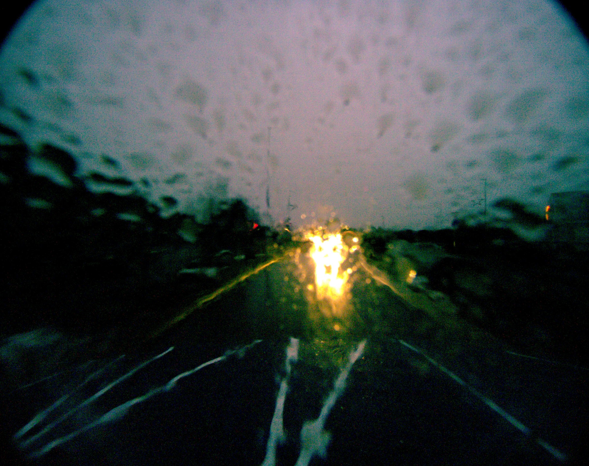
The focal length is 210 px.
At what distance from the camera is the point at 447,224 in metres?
20.9

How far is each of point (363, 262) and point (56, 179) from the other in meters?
25.8

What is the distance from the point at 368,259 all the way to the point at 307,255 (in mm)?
4875

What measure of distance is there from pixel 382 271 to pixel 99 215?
36.3 m

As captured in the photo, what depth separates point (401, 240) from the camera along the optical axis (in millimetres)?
32964

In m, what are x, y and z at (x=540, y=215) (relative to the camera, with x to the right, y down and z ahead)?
(12.16, -1.00, 10.27)

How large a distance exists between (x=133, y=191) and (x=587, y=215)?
58.8 meters

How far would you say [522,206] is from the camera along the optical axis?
177 ft

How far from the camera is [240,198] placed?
1165 inches

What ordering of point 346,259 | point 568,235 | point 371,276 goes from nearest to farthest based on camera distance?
point 371,276 < point 346,259 < point 568,235

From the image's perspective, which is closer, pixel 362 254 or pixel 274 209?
pixel 362 254

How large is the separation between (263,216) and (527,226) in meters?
54.2

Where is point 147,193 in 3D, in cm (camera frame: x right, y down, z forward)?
(-2622, -732, 3652)

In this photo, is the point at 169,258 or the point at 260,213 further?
the point at 260,213

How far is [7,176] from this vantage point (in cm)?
1349

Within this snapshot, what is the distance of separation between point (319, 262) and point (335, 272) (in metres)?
9.84

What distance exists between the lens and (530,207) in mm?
45003

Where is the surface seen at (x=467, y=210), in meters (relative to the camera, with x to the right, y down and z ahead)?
(16.57, -2.42, 19.92)

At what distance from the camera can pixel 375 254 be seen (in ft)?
36.4

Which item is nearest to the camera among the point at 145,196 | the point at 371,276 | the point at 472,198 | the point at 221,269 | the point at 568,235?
the point at 371,276

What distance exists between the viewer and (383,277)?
740 cm

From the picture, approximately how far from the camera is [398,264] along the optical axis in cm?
961

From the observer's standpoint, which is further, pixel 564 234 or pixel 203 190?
pixel 564 234
